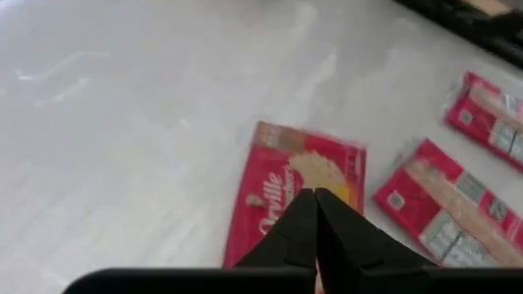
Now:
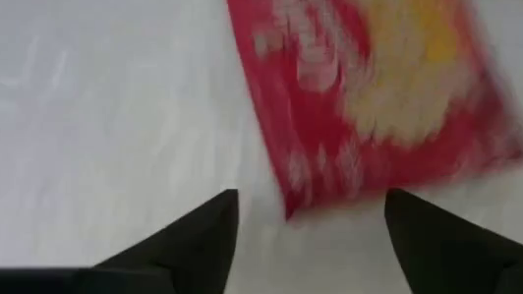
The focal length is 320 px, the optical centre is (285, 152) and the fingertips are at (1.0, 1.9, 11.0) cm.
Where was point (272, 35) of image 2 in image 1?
[257, 198]
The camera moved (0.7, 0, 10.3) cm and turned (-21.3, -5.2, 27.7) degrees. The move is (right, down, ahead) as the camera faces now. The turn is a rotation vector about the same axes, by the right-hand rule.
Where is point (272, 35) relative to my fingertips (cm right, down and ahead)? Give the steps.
In image 1: (257, 198)
Lens distortion: small
Corrected for the turn = (257, 198) rotated by (21.3, 5.2, -27.7) degrees = (281, 83)
Shift in y = 83 - 35 = 48 px
Pixels from centre = 83 - 152 = -69 px
Depth = (focal length * move down - pixels from centre * move ahead) / shift = (320 * 0 - (-69) * 10.3) / 48 = (0 - (-710.7)) / 48 = 710.7 / 48 = 14.8 cm
Right of the camera = (x - centre x) * depth / focal length = (272 - 285) * 14.8 / 320 = -0.6 cm
Down from the camera = (y - centre y) * depth / focal length = (35 - 152) * 14.8 / 320 = -5.4 cm
Offset = (right, down, depth) - fingertips = (-0.6, -5.4, 14.8) - (1.0, 1.9, 11.0) = (-1.6, -7.3, 3.8) cm
If I closed now, would that point be between the fingertips? no
